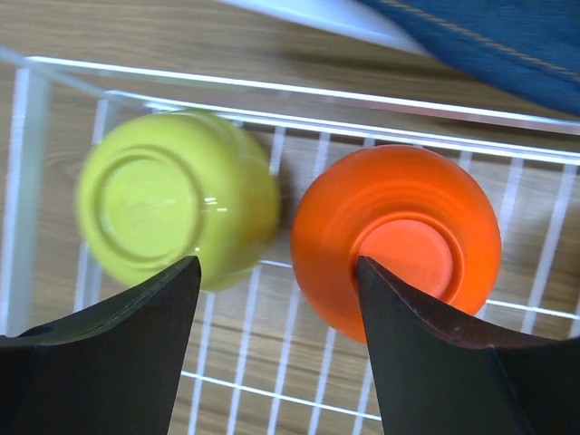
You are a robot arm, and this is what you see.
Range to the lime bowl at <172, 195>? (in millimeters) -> 166
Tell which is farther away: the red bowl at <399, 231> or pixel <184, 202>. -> pixel <184, 202>
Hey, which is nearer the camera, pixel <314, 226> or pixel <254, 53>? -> pixel <314, 226>
